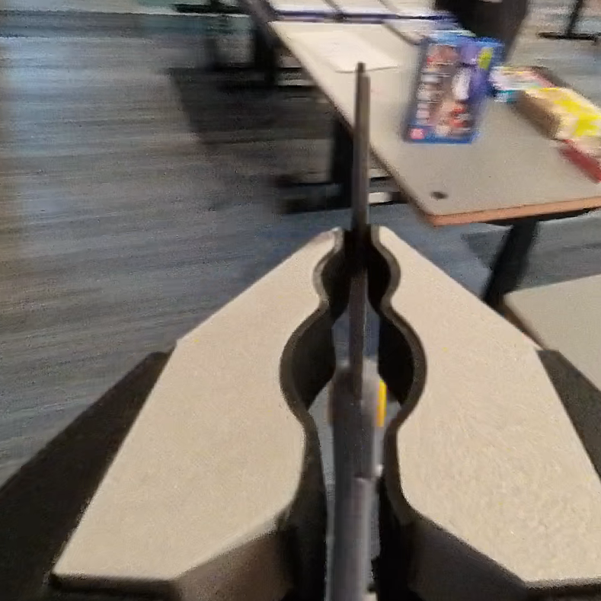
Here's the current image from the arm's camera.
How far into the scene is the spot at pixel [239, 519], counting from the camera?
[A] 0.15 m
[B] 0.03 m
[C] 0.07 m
C
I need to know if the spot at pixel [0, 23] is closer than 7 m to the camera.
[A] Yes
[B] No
A
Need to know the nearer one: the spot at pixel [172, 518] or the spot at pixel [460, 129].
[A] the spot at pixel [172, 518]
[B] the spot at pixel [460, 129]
A
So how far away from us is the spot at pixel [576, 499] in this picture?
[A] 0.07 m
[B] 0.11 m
A
